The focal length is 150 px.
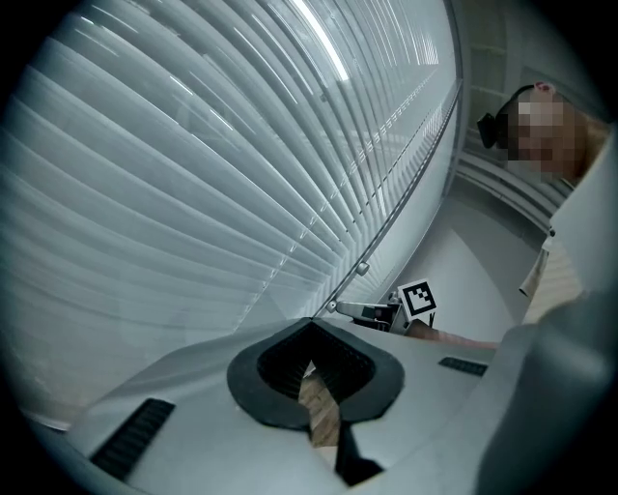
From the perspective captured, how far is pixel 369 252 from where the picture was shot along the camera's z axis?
314 millimetres

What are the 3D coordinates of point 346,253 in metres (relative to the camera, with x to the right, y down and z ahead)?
(0.080, 0.013, 0.310)

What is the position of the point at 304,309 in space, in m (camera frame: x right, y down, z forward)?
(-0.011, 0.144, 0.321)

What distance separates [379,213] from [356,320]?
0.232m

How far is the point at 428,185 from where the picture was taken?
0.529 meters

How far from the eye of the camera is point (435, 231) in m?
1.253

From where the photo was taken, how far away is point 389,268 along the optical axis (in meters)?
0.761

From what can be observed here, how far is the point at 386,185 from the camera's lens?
270mm

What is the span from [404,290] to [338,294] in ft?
0.461

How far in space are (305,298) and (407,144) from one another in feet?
1.334

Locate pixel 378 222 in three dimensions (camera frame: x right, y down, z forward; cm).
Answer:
(15.4, -5.6, 30.7)

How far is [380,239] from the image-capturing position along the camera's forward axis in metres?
0.314

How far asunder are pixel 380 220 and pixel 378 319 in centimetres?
20.9

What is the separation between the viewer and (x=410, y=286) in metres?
0.232

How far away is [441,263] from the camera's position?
1175 millimetres

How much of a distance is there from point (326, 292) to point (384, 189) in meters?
0.256

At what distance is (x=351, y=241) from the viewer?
0.296 m
